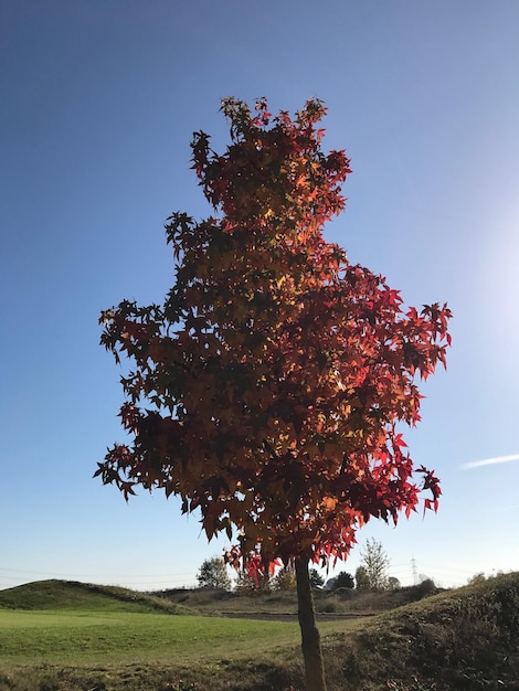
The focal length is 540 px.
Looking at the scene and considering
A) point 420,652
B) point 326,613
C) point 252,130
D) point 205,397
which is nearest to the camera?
point 205,397

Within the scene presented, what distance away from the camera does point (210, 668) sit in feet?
35.3

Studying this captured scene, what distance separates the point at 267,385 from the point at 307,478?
0.98m

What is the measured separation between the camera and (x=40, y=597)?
3956cm

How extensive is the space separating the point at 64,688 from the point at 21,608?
1258 inches

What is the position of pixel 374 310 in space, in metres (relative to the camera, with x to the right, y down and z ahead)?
(1.27, -0.38, 5.98)

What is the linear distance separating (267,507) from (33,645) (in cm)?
1504

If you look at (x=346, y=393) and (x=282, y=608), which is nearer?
(x=346, y=393)

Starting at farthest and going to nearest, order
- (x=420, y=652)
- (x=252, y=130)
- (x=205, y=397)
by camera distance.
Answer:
(x=420, y=652) > (x=252, y=130) > (x=205, y=397)

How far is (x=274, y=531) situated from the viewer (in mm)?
5516

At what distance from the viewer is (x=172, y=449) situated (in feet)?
17.5

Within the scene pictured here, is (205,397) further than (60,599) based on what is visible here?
No

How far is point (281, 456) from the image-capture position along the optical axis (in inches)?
222

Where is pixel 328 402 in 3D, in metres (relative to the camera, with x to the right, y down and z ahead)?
(0.73, 0.60, 5.75)

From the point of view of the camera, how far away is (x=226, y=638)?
18.2 m

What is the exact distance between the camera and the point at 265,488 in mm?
5238

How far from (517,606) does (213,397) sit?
10.7m

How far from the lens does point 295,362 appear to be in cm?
585

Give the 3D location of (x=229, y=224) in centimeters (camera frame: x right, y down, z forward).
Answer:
(-41, -161, 727)

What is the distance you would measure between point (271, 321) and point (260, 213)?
5.05 ft

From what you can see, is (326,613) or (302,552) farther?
(326,613)

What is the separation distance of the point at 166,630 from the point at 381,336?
1877cm

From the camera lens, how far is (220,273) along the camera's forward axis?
623 centimetres
